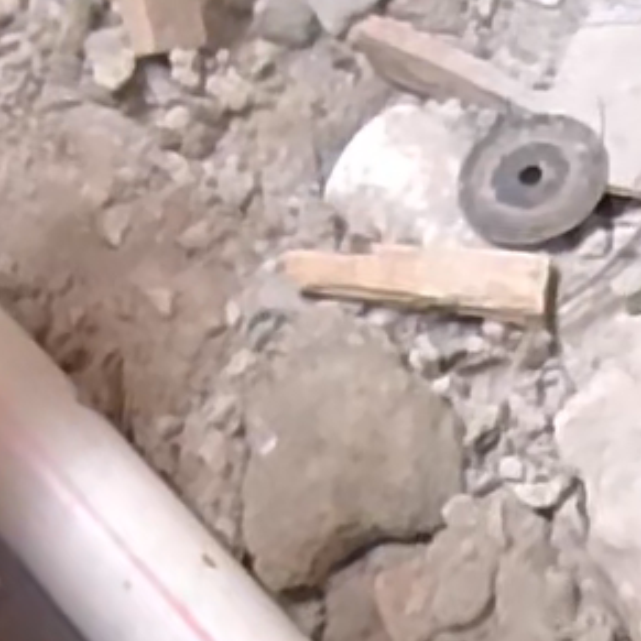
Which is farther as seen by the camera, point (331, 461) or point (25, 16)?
point (25, 16)

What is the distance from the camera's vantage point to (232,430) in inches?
29.29

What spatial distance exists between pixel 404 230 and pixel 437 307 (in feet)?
0.192

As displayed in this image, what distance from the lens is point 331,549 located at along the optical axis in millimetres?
729

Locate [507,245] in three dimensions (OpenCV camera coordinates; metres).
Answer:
(0.107, -0.043, 0.717)

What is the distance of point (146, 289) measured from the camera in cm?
79.2

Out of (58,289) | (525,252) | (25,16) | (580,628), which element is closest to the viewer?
(580,628)

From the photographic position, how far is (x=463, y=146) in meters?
0.766

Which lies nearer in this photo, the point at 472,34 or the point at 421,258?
the point at 421,258

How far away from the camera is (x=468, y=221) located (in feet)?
2.414

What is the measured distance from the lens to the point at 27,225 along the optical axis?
0.845 metres

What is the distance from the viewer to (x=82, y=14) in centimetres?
87.9

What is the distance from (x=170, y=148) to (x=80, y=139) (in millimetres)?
61

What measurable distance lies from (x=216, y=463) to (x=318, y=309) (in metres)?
0.109

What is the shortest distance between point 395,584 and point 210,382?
16.4cm

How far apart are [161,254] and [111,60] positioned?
14.3 centimetres

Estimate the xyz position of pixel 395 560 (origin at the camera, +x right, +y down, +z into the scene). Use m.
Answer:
(0.043, 0.136, 0.715)

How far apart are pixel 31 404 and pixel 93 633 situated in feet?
0.438

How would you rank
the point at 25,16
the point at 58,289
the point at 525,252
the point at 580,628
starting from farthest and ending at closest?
the point at 25,16, the point at 58,289, the point at 525,252, the point at 580,628

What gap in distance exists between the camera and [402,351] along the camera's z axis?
2.373 feet

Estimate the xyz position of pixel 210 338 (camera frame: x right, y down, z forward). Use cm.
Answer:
(-6.6, 1.1, 76.6)

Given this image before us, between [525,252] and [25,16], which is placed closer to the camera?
[525,252]

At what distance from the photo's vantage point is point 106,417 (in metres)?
0.782
